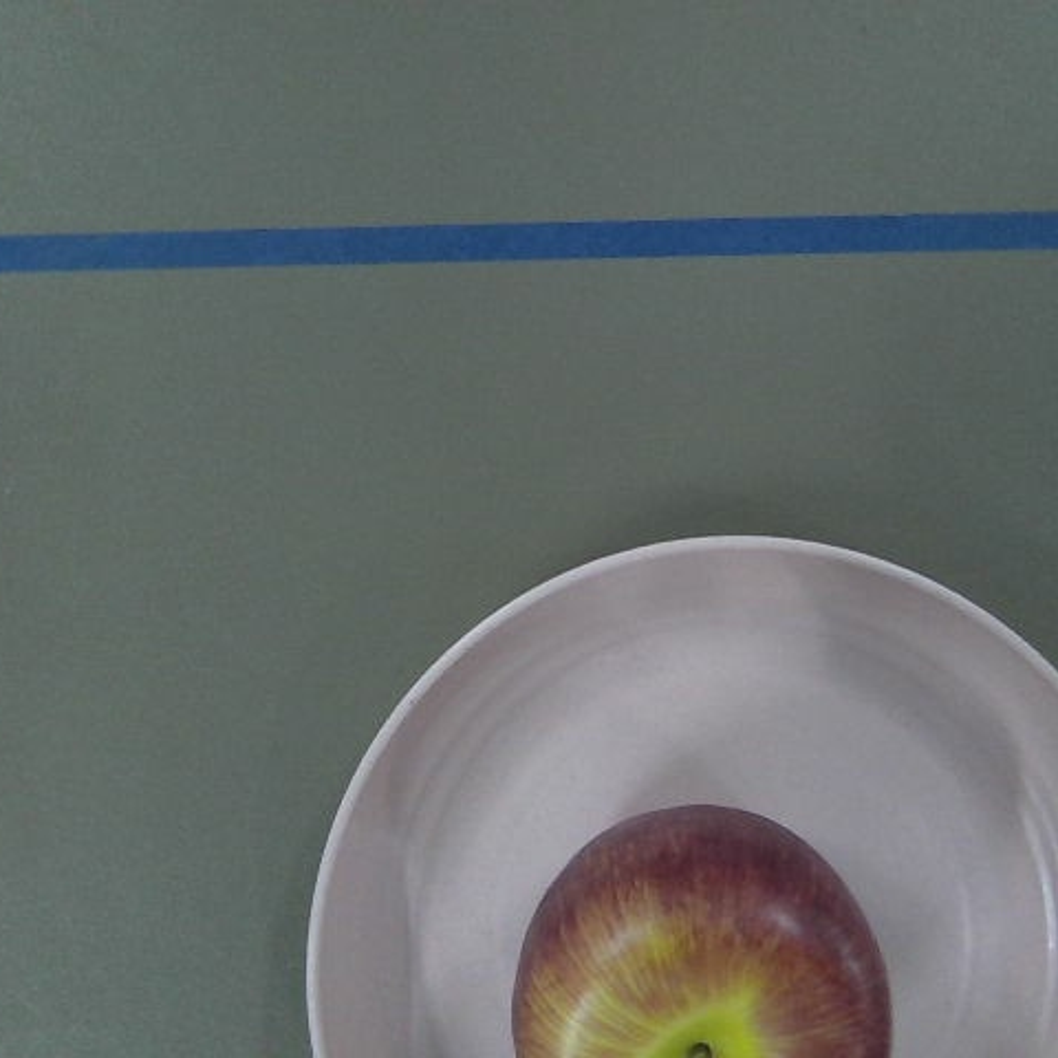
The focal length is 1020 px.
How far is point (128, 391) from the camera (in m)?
0.274
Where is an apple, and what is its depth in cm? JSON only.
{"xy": [697, 935], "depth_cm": 18.8}
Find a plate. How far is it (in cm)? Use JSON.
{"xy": [805, 684], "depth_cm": 25.8}
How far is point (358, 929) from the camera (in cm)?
24.6
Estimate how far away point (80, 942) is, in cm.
26.8
